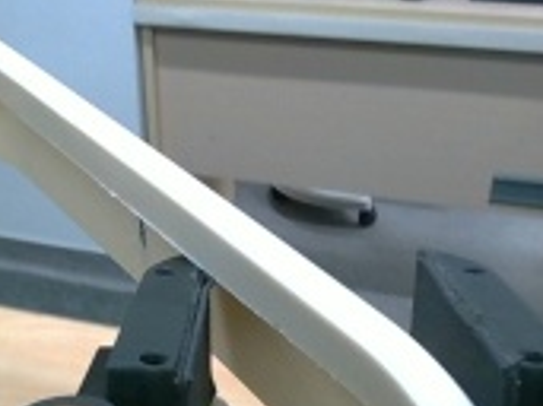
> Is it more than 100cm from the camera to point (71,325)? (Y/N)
N
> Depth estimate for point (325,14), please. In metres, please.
About 1.431m.
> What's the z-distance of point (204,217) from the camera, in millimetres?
I'd estimate 95mm.
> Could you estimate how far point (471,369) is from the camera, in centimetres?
Somewhere near 8.2cm.
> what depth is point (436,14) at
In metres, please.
Its depth is about 1.388m.
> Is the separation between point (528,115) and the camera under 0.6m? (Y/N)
N
